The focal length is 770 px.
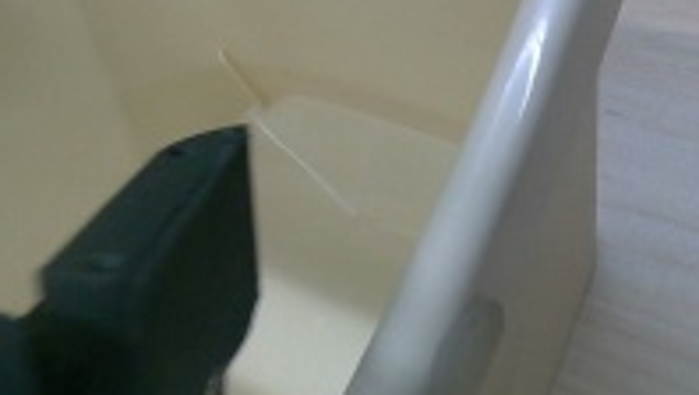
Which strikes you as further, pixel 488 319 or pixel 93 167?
pixel 93 167

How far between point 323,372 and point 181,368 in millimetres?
170

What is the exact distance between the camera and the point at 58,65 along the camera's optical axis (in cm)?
21.5

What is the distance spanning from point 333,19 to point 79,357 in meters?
0.153

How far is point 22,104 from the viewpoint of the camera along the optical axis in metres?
0.211

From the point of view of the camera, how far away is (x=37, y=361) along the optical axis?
7.0 centimetres

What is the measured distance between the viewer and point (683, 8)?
0.255 metres

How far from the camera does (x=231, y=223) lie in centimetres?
9.0

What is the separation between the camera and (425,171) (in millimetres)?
256

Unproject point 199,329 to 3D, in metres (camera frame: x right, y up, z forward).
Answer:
(-0.015, -0.013, 0.082)

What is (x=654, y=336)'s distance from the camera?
21.8cm

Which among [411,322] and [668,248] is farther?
[668,248]

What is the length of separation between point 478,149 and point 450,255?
0.047ft

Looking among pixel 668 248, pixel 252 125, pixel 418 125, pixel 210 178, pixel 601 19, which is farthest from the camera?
pixel 252 125

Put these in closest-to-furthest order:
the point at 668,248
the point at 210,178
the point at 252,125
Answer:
the point at 210,178 < the point at 668,248 < the point at 252,125

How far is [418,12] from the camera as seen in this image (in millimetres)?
188

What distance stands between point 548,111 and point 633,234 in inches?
5.85

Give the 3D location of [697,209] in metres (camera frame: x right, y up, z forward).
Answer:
(0.108, -0.004, 0.227)

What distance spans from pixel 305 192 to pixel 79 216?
0.071 m

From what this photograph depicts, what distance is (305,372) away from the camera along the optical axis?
0.246m

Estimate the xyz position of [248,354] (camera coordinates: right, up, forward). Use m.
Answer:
(-0.030, -0.049, 0.254)

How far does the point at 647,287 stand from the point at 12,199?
0.181 metres

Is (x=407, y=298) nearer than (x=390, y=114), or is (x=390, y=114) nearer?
(x=407, y=298)
